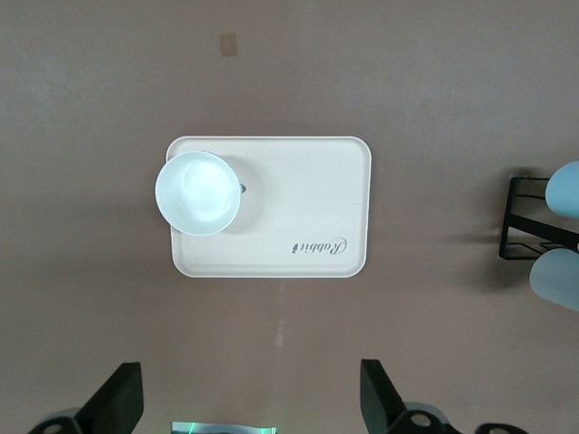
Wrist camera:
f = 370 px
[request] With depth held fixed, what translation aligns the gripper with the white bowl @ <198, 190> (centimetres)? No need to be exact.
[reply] 11 cm to the left and 8 cm up
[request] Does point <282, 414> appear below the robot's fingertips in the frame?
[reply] yes
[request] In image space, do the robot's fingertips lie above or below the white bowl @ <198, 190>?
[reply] below
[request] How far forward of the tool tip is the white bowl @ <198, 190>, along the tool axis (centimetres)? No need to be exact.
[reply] 40 cm
